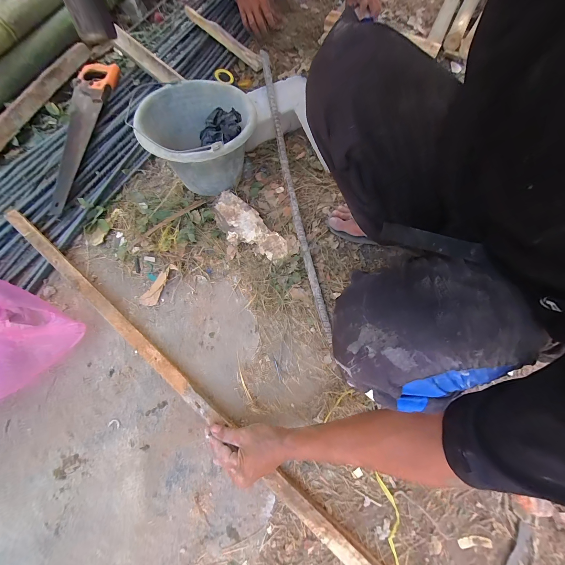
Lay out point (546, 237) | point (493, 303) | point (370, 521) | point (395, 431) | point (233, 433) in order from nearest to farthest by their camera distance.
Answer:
point (546, 237) → point (493, 303) → point (395, 431) → point (233, 433) → point (370, 521)

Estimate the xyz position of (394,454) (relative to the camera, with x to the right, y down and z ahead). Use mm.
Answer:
(138, 212, 313)

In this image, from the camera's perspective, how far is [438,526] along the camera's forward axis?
45.0cm

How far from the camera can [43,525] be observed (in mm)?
436

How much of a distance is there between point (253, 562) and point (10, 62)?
1.311 metres

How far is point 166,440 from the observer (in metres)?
0.482

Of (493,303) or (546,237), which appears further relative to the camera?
(493,303)

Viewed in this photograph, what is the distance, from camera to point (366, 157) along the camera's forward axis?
1.025 ft

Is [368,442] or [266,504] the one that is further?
[266,504]

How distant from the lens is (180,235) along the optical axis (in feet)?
1.924

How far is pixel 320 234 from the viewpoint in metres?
0.643

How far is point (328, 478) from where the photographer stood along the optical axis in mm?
471

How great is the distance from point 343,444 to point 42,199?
840 millimetres

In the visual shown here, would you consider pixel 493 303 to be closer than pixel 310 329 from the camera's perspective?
Yes

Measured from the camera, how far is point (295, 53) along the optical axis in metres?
0.946

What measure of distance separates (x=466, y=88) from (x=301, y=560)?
726mm

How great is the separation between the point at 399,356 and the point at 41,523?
0.664 m

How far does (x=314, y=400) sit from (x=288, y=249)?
0.335 metres

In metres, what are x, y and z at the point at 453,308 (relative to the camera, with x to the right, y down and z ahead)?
(0.143, 0.022, 0.213)

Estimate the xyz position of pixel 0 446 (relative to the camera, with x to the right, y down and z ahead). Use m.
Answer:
(-0.518, 0.301, 0.466)

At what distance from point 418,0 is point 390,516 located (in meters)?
1.778

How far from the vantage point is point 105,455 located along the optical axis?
1.540 feet

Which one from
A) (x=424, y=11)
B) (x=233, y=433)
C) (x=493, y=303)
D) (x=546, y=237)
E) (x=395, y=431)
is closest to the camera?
(x=546, y=237)
